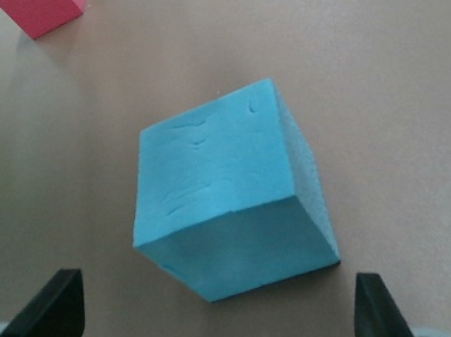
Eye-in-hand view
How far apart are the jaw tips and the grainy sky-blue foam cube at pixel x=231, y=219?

23 millimetres

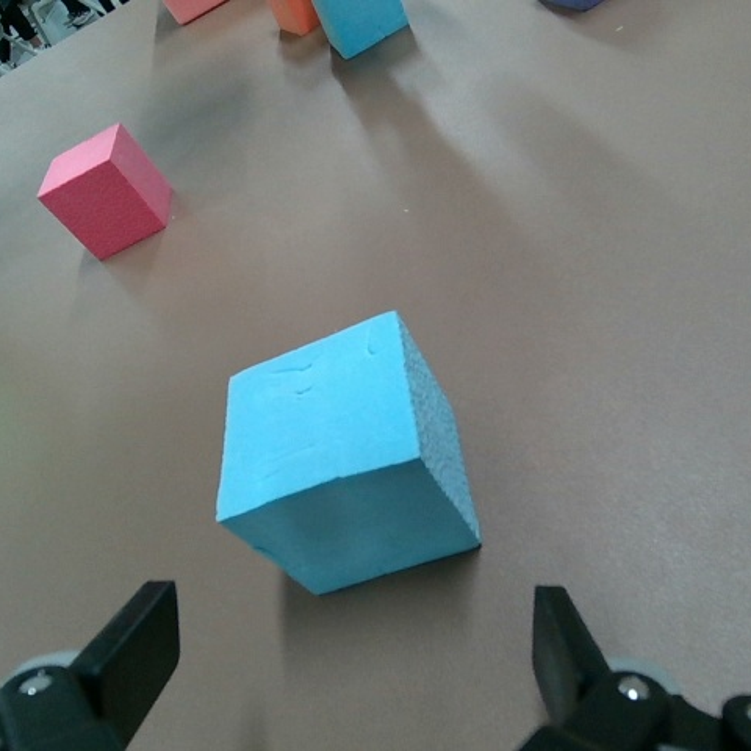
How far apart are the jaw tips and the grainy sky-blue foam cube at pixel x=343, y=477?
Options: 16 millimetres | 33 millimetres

33 millimetres

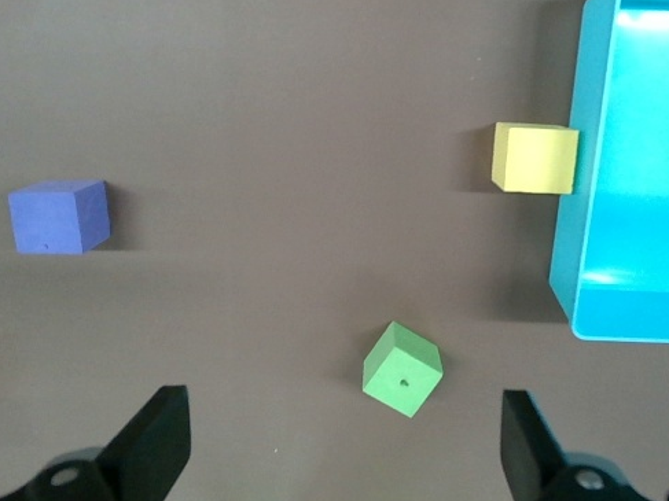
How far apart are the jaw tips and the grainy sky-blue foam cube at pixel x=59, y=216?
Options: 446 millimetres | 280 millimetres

446 millimetres

